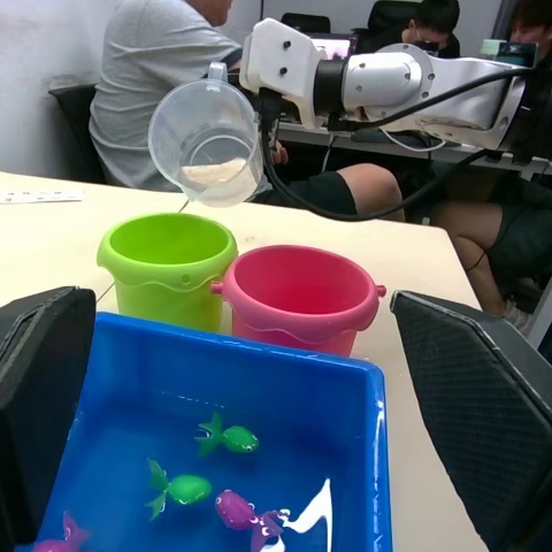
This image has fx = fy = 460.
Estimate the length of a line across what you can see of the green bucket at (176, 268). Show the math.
True size ≈ 10.2 cm
Edge pixels: (97, 252), (221, 277)
Size in the image = √((221 − 97)² + (277 − 252)²) = 126 px
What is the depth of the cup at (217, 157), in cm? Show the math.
True size ≈ 10.9 cm
Edge pixels: (173, 90), (245, 199)
Size in the image = √((245 − 173)² + (199 − 90)²) = 131 px
Distance = focal length × true size ÷ size in the image = 460 × 10.9 ÷ 131 = 38.3 cm
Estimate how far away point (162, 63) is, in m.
0.900
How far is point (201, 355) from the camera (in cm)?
28.6
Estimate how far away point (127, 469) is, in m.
0.275
